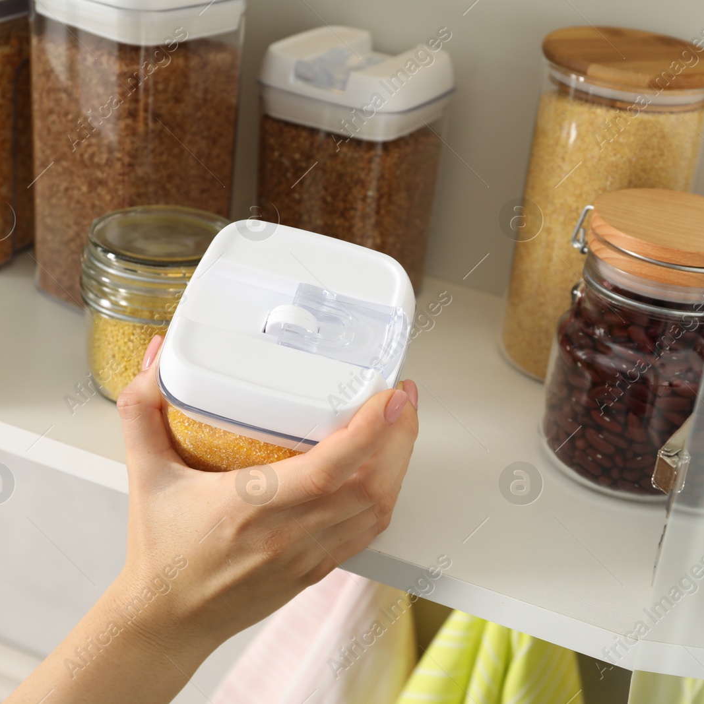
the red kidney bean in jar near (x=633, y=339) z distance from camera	64.4 cm
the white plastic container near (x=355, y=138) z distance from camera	74.4 cm
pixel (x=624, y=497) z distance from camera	67.0 cm
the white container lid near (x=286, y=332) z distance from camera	57.3 cm
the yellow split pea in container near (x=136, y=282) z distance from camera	66.9 cm
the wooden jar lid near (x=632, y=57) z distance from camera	69.7 cm
